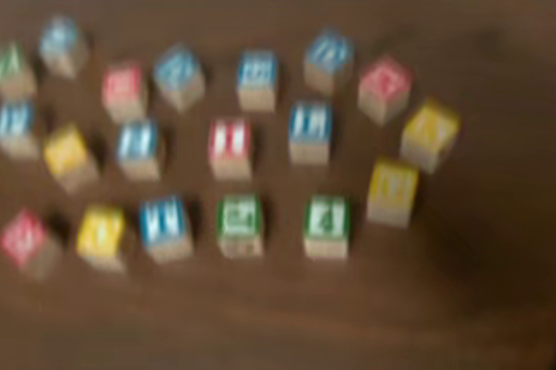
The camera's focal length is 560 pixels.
A grasp on the wooden cube @ <391, 191> requires a jaw opening of about 0.030 meters.
The image puts the block @ <388, 80> at a depth of 0.439 meters.
The true width of the block @ <388, 80> is 0.045 meters.
